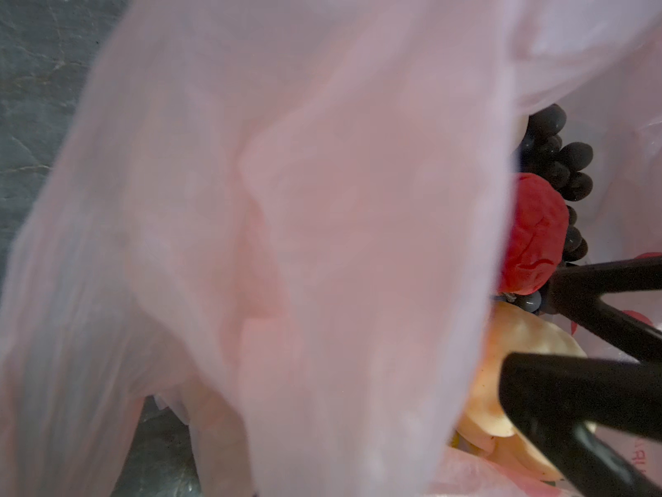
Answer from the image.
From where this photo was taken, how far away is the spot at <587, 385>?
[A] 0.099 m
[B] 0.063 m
B
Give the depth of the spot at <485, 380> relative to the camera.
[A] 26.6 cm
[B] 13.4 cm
B
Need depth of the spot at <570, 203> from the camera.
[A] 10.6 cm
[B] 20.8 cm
B
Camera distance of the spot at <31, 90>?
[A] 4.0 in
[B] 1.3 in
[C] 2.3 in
A
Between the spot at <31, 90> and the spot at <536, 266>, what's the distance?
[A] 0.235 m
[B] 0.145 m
A
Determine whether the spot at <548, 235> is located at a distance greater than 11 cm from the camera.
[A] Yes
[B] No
A
